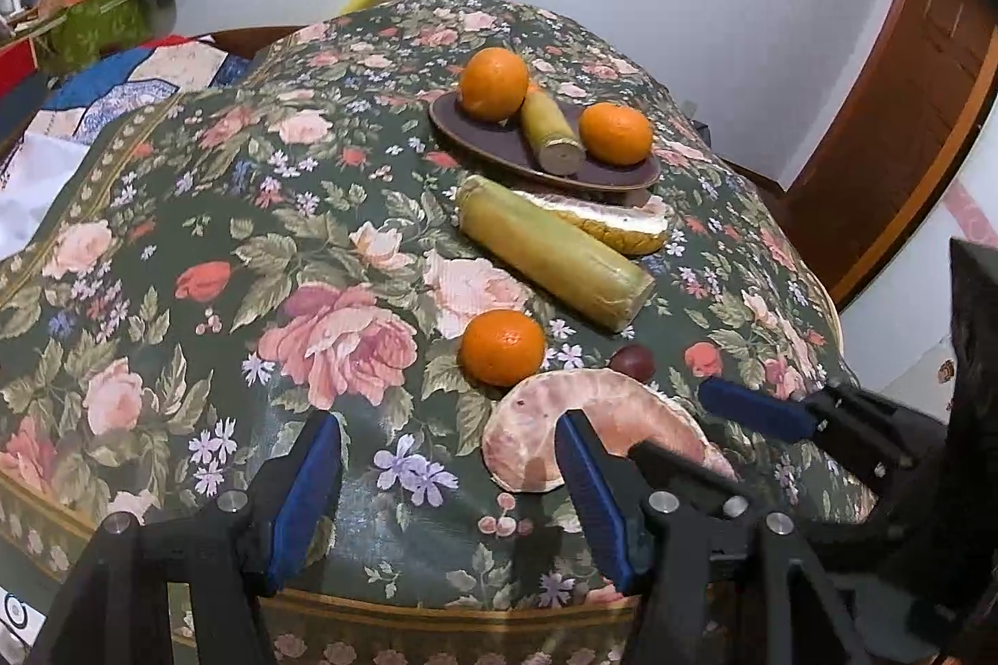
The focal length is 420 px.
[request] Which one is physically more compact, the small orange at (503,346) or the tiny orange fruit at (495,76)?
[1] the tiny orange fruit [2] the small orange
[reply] 2
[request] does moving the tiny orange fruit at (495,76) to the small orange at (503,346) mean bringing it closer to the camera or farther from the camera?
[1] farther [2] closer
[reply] 2
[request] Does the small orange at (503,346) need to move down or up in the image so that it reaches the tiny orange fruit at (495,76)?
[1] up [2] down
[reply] 1
